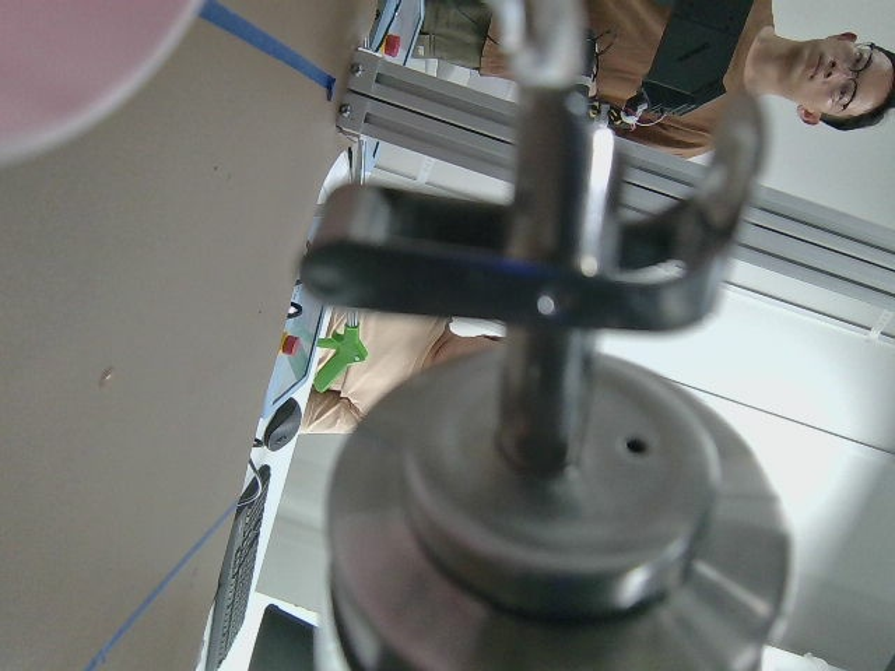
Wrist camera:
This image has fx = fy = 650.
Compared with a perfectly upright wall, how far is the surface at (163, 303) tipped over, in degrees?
90
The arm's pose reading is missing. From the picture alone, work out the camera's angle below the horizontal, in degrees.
1
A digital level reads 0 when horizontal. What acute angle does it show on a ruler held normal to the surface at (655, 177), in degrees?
3
